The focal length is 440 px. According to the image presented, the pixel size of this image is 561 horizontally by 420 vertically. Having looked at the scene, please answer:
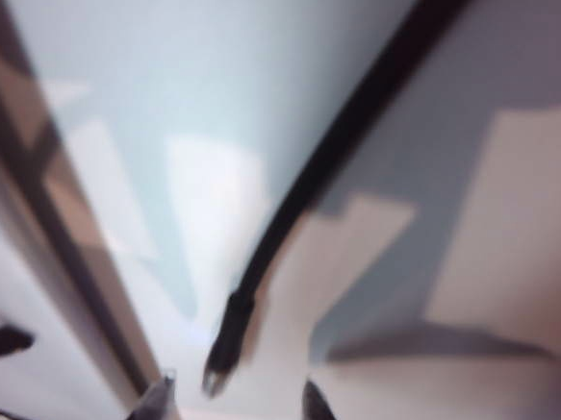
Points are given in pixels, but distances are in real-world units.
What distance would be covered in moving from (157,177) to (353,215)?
3.3 centimetres

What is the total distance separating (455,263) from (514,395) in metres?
0.044

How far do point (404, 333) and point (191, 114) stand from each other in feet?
0.190

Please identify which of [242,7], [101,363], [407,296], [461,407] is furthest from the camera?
[101,363]

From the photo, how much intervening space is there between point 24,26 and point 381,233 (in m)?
0.057

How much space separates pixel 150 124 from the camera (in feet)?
0.213

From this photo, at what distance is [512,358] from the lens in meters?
0.081

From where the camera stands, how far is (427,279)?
0.071 metres

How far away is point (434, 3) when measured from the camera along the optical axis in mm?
42

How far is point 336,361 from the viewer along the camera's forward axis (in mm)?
104

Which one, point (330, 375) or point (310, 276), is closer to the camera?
point (310, 276)

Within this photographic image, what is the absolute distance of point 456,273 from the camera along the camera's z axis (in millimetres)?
69

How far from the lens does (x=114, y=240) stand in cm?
9.2

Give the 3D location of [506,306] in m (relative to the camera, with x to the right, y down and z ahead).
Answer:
(0.036, 0.015, 0.071)

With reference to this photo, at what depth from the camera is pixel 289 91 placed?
5.4 cm

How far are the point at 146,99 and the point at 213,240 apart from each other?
30 mm

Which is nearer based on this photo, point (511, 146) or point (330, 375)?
point (511, 146)

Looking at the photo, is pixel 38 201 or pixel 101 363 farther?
pixel 101 363

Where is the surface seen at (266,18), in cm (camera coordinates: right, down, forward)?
(-0.2, -2.1, 4.9)

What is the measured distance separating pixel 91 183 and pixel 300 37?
50mm

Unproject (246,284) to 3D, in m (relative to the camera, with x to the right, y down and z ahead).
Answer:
(-0.007, 0.015, 0.087)

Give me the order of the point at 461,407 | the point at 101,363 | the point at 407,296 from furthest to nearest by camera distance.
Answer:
the point at 101,363 → the point at 461,407 → the point at 407,296

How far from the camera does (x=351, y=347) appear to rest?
9.6 centimetres
